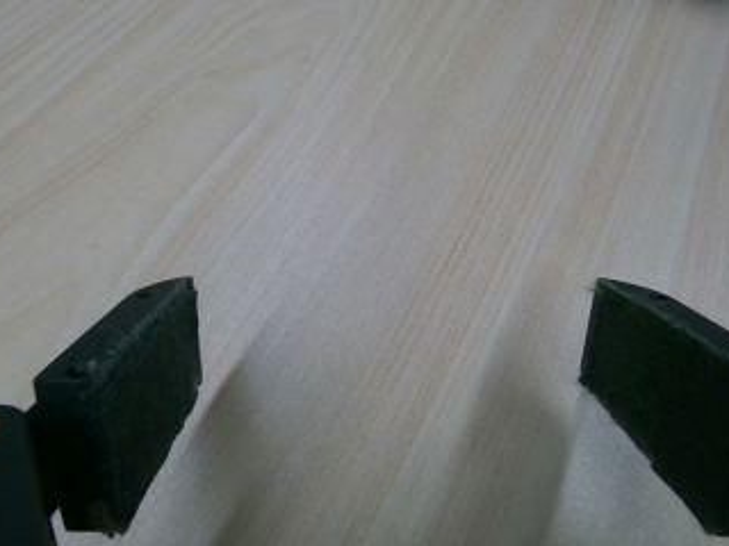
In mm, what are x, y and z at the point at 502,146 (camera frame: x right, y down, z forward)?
(40, -37, 146)

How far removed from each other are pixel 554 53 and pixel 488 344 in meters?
0.11

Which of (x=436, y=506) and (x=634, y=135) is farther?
(x=634, y=135)

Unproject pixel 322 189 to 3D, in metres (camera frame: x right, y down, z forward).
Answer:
(-0.012, -0.023, 0.137)

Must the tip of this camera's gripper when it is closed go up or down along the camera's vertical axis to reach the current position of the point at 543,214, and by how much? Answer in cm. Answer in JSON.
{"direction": "up", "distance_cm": 2.3}

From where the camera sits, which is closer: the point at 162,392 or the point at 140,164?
the point at 162,392

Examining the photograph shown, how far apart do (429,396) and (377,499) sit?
0.080 feet

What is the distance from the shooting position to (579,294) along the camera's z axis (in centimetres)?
12.4

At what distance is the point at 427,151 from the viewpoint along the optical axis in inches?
5.67

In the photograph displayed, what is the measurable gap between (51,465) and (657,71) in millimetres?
192

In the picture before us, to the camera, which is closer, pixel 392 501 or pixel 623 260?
pixel 392 501

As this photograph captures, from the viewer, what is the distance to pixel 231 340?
0.12 meters

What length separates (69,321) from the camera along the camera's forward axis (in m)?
0.12

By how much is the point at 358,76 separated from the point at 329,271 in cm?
7.2

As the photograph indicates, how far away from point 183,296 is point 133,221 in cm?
5.8

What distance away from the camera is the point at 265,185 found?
137mm

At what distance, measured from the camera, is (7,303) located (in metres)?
0.12

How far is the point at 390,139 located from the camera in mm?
146

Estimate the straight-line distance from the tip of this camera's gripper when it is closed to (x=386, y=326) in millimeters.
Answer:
7

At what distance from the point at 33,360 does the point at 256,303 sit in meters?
0.05

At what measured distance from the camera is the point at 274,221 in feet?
0.43

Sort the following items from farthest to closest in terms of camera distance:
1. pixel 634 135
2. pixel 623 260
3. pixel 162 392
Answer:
pixel 634 135, pixel 623 260, pixel 162 392

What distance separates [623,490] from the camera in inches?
4.07

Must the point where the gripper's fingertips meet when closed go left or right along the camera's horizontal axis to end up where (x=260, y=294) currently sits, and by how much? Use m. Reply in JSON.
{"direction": "left", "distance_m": 0.031}

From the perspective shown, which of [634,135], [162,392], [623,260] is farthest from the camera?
[634,135]

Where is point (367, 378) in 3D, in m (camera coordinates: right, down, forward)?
(0.001, 0.024, 0.112)

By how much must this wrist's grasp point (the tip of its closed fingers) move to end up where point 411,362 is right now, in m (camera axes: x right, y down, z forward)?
(0.005, 0.013, 0.001)
